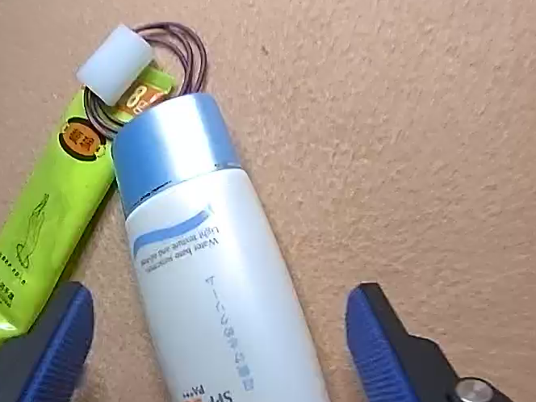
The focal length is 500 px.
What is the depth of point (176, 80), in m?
0.19
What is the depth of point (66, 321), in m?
0.10
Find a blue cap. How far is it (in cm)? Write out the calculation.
Pixel: (181, 139)
Opposite edges: (115, 170), (224, 124)
Apparent span = sqrt((224 - 115)^2 + (170 - 124)^2) = 118 px
True span: about 3.8 cm
Distance from the camera = focal length * true span / apparent span = 500 * 3.8 / 118 = 16.1 cm
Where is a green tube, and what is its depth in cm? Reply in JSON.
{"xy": [73, 175], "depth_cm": 18.9}
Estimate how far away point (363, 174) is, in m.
0.14
